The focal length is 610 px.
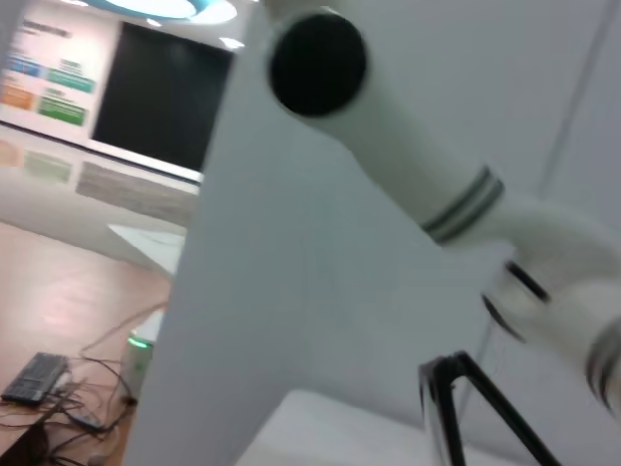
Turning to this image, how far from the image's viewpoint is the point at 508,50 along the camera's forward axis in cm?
66.3

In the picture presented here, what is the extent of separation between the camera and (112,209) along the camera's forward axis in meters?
2.658

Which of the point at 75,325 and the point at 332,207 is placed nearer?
the point at 332,207

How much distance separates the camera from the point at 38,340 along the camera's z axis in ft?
4.924

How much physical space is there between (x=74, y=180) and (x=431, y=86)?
7.607 feet

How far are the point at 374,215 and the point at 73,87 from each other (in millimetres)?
2418

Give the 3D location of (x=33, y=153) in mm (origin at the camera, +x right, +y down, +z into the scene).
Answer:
(-1224, -353, 2733)

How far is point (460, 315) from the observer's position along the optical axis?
69.6 centimetres

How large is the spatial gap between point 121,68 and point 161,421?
88.72 inches

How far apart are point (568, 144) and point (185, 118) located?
7.320 feet

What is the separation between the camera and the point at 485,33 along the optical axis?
666 millimetres

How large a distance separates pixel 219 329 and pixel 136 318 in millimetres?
1177

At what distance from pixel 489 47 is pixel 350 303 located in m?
0.327

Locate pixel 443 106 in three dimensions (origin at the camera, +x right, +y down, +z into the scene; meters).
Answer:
(0.150, -0.142, 0.683)

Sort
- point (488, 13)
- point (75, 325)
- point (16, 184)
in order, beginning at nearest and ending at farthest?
1. point (488, 13)
2. point (75, 325)
3. point (16, 184)

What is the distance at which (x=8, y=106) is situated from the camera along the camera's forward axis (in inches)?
110.98

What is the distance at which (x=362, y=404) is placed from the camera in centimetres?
72.7

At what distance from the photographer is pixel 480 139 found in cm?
67.7

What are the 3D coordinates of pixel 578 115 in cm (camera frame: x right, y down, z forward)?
(28.8, -12.6, 65.4)

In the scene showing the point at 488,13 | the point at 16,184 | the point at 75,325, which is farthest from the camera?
the point at 16,184

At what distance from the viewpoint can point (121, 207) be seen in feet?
8.773

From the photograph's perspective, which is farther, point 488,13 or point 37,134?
point 37,134
